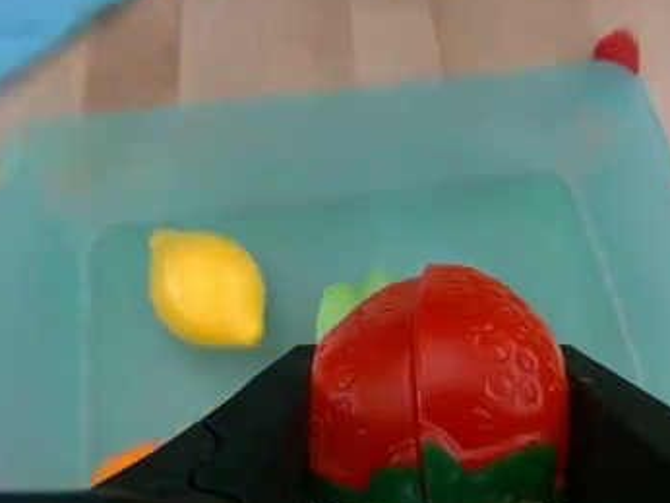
Input: To get the yellow lemon out of the picture by the shortest sideways route, do I slide it left or right?
Output: left
Input: Suppose the yellow lemon gets carried past the red toy strawberry at [438, 397] to its far side. Would it go left or right across the image?
Output: right
Input: If the red toy strawberry at [438, 397] and the yellow lemon were slid sideways until both sat on one line of sight from the camera, which would block the view of the other, the yellow lemon or the red toy strawberry at [438, 397]?
Output: the red toy strawberry
